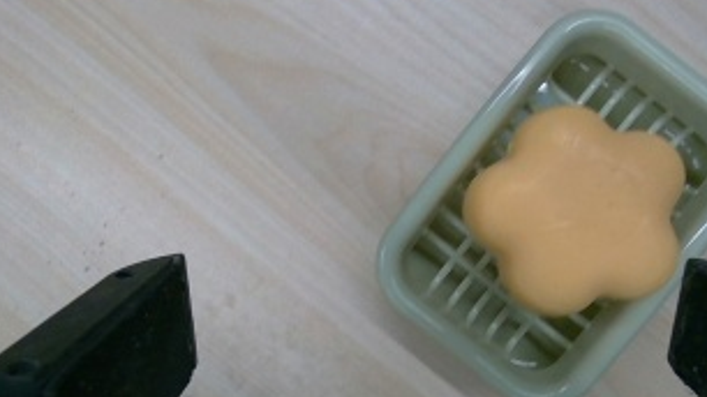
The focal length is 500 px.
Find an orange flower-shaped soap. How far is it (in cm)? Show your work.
Location: (578, 208)
Edges: (463, 210), (673, 210)
Apparent size = 673 - 463 = 210 px
Physical size ~ 6.2 cm
Distance = focal length * physical size / apparent size = 500 * 6.2 / 210 = 14.8 cm
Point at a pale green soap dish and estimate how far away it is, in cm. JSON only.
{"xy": [442, 287], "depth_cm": 19.1}
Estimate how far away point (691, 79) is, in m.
0.165
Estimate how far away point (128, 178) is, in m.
0.206
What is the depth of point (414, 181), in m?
0.200
